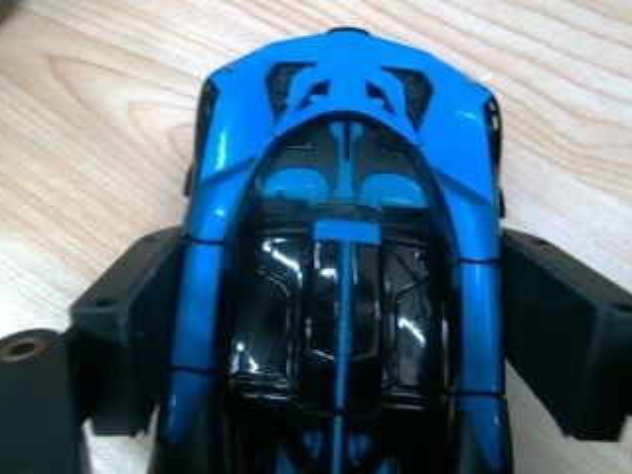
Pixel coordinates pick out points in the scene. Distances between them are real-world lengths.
The direct distance between pixel x=540, y=338 and pixel x=299, y=164 works out to 5 cm.
The depth of pixel x=540, y=338 is 7 cm.
Between pixel x=18, y=277 and pixel x=283, y=368, the distance is 8 cm.
Seen from the camera, pixel x=293, y=78 lies at a depth of 9 cm.
The distance of pixel x=44, y=257 from pixel x=293, y=78 is about 8 cm.
Measured from the camera, pixel x=421, y=56 is 9 cm away.
From the viewpoint of this photo, pixel x=299, y=164 is 8 cm away.
Seen from the camera, pixel x=18, y=277 lies further off than pixel x=283, y=368 by about 3 cm.
